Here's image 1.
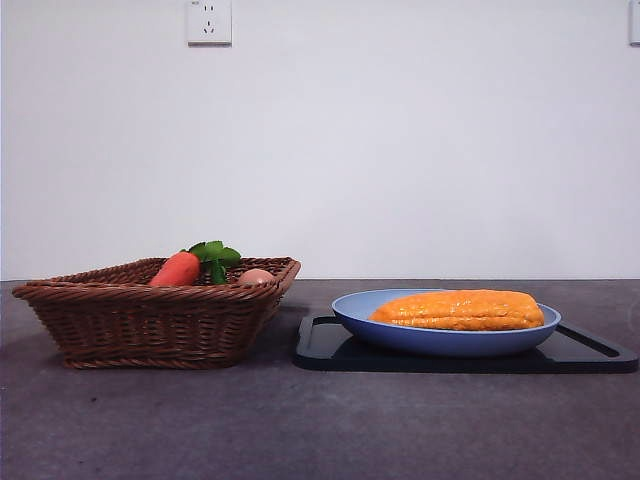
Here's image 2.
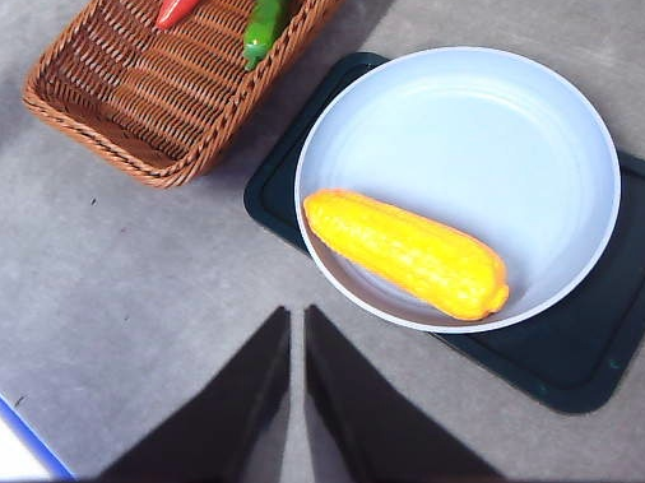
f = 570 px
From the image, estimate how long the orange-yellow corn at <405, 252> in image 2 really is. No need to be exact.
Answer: 5 in
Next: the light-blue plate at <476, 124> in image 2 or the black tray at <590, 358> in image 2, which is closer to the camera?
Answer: The black tray
